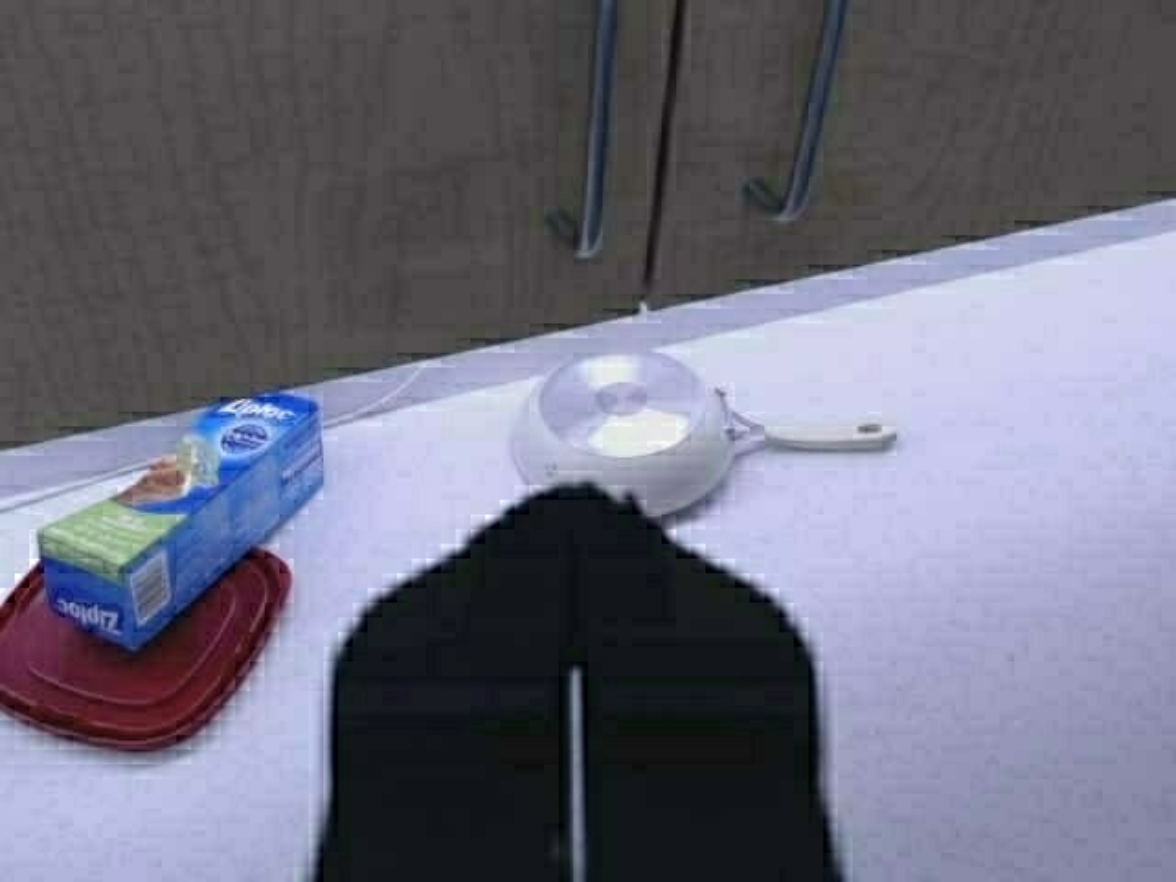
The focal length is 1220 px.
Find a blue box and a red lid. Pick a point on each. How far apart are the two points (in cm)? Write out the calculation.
Blue box: pixel (129, 561), depth ≈ 64.7 cm
Red lid: pixel (70, 684), depth ≈ 67.6 cm
Difference across the image ≈ 8.3 cm
Depth difference = 67.6 - 64.7 = 2.9 cm
Total distance = sqrt(difference across the image^2 + depth difference^2) = sqrt(8.3^2 + 2.9^2) = 8.8 cm
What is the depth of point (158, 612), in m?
0.68
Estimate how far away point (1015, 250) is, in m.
1.01
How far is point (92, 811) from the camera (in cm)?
63.2
